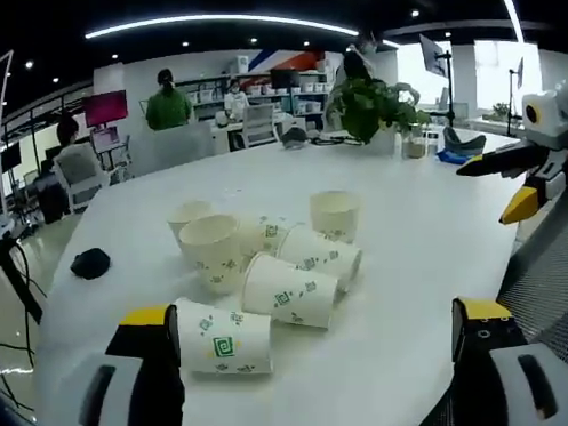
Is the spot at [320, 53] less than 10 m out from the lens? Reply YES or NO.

YES

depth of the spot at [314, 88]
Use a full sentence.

The distance between the camera and the spot at [314, 88] comes out to 5.77 m.

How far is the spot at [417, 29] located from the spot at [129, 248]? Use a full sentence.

The estimated distance from the spot at [129, 248] to the spot at [417, 29] is 5.85 m.

